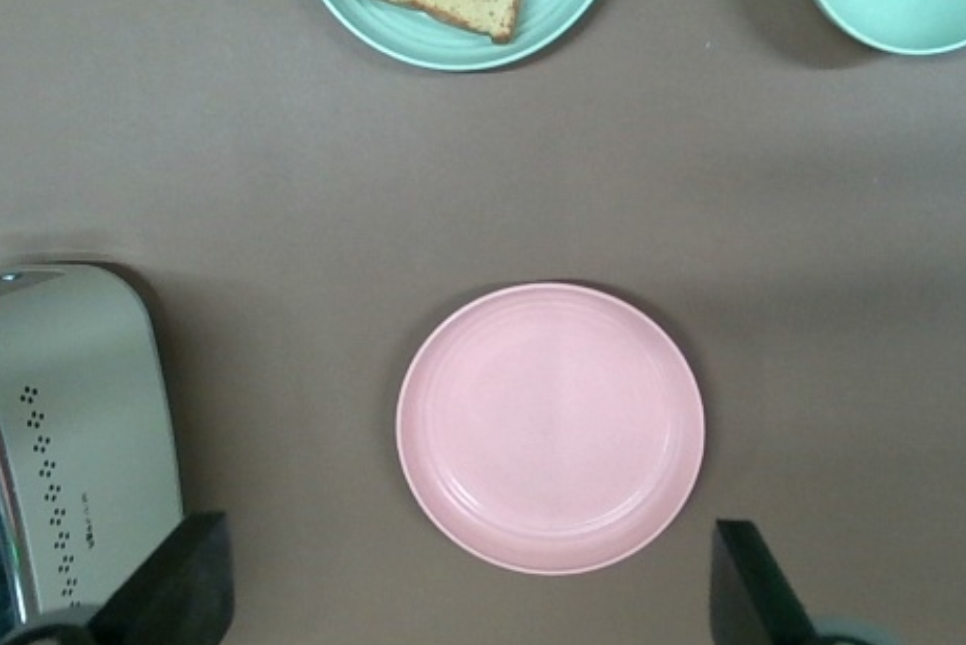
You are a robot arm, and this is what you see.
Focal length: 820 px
(1) If this photo were mirrored horizontally, on which side of the toaster would the gripper appear, right or left?
Solution: left
(2) The toaster lands on which side, right or left, if the image is flipped top-to-bottom?
Solution: left
